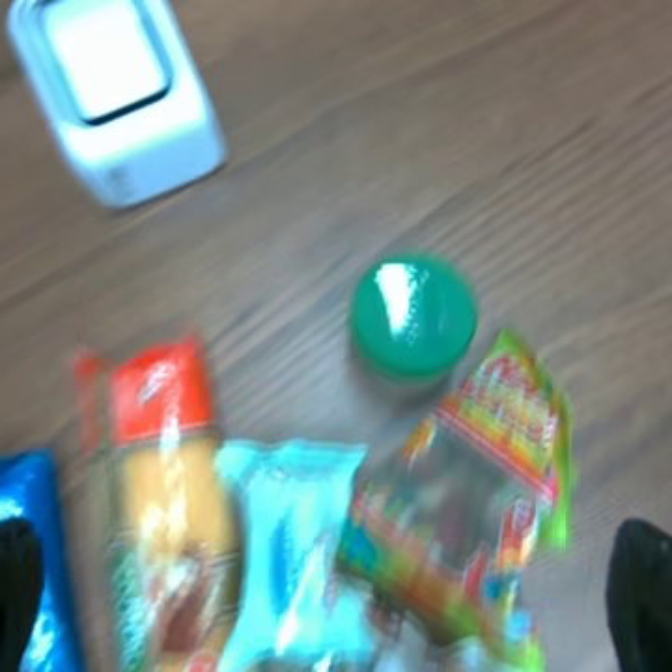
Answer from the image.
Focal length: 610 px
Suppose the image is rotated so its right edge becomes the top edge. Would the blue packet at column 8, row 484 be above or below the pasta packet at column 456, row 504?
below

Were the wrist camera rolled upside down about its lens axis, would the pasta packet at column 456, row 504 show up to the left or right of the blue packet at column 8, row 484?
left

